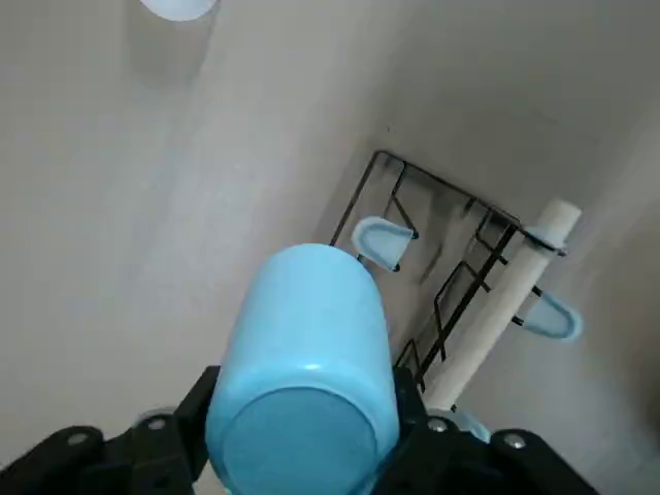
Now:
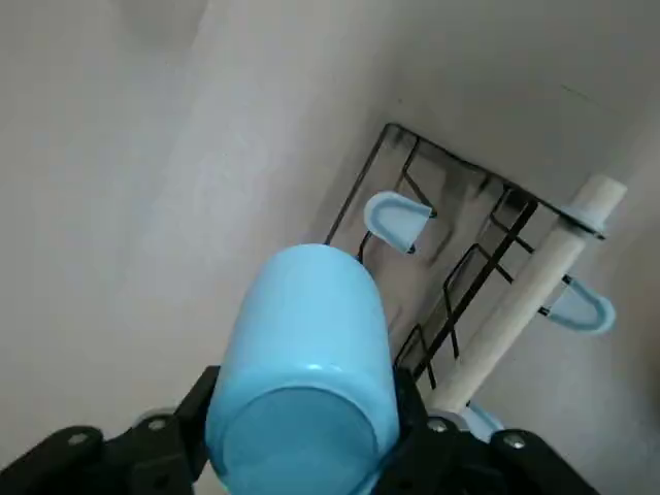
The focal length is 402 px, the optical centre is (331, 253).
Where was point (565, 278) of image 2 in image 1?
[536, 291]
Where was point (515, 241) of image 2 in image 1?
[498, 259]
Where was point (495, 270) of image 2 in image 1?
[481, 287]
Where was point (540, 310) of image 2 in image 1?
[514, 320]
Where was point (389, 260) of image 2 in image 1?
[381, 278]
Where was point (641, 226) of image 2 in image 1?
[618, 242]
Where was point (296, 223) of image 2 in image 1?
[293, 245]
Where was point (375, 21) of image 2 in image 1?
[363, 59]
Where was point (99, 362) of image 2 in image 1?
[104, 382]
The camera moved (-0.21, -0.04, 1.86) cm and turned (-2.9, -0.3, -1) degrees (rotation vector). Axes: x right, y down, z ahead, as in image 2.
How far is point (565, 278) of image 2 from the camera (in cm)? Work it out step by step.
In image 1: (536, 291)
Lens distortion: small
Corrected for the turn = (536, 291) rotated by (2.9, 0.3, 1) degrees = (537, 274)
Parallax in x = 537 - 565 = -28 px
Pixels from centre = 537 - 331 = 206 px
Depth = (focal length * move right - pixels from centre * move ahead) / parallax = (402 * (-0.21) - 206 * 1.86) / (-28) = (-84.42 - 383.16) / (-28) = -467.58 / (-28) = 16.7 cm
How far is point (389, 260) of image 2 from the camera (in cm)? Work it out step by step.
In image 1: (381, 278)
Lens distortion: small
Corrected for the turn = (381, 278) rotated by (2.9, 0.3, 1) degrees = (383, 259)
Parallax in x = 383 - 389 = -6 px, too small to triangulate
Depth by eye ≈ 33.5 cm
